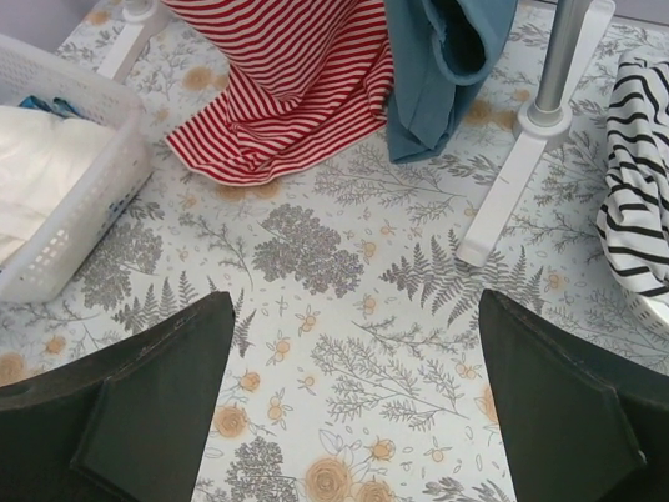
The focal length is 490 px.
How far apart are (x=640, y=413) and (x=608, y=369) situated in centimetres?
2.4

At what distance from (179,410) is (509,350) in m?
0.078

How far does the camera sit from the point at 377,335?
1.535ft

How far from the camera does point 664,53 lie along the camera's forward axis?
53.3 centimetres

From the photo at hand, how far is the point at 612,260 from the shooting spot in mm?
360

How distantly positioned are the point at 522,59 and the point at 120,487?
0.606 metres

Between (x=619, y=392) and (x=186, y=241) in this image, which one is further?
(x=186, y=241)

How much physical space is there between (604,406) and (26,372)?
585 millimetres

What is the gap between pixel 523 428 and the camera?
0.108m

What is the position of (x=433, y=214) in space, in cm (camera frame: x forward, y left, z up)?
(50.6, -10.4, 3.8)

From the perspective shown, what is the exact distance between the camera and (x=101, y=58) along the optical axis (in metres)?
0.695

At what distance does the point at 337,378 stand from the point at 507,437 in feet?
1.138

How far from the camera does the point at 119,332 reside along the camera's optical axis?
520 millimetres

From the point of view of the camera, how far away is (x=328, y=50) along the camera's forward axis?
1.733ft

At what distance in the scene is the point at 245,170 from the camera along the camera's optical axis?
22.18 inches

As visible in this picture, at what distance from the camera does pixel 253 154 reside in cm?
54.8

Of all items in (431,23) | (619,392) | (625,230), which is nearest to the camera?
(619,392)

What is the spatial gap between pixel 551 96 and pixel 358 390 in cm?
33.6

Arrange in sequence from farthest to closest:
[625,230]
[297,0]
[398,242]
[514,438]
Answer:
[398,242] → [297,0] → [625,230] → [514,438]

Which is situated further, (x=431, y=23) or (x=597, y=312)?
(x=597, y=312)

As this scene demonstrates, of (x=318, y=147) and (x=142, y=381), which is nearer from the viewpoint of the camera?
(x=142, y=381)

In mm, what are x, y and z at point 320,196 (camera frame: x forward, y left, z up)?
(540, 15, 60)

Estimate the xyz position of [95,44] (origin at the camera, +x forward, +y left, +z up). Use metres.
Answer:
(0.710, 0.343, 0.297)
